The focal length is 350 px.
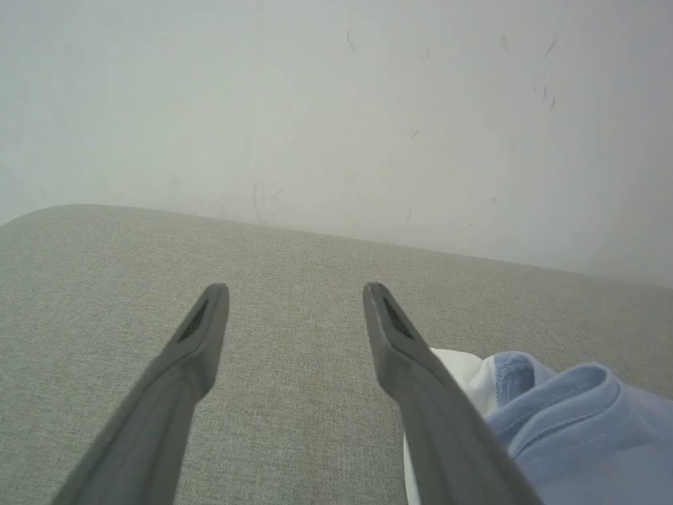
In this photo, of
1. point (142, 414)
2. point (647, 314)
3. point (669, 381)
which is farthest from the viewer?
point (647, 314)

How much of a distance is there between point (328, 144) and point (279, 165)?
8.7 centimetres

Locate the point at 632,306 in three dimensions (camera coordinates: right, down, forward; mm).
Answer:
(325, 60, 396)

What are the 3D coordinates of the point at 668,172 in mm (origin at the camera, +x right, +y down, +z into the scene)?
(518, -125, 553)

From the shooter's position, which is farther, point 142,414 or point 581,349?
point 581,349

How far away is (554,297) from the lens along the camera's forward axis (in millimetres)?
390

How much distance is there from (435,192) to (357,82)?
21.3 cm

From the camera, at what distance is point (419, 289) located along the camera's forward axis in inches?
14.42

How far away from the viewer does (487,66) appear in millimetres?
482

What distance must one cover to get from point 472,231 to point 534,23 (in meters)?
0.308

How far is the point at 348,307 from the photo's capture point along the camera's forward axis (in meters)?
0.319

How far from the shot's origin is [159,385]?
67mm

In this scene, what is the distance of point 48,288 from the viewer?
10.61 inches

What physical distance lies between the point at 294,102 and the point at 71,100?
0.354m

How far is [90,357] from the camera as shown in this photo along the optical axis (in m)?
0.220

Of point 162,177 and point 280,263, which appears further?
point 162,177

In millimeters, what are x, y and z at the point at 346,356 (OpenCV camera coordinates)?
(7, 80, 268)

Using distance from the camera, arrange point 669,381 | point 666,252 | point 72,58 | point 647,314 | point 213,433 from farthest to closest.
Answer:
point 666,252 → point 72,58 → point 647,314 → point 669,381 → point 213,433

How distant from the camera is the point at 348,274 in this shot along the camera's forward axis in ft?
1.209

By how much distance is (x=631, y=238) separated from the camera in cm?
61.1

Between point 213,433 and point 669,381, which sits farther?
point 669,381

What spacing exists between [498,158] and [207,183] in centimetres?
47.0

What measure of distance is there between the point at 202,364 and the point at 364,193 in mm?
518
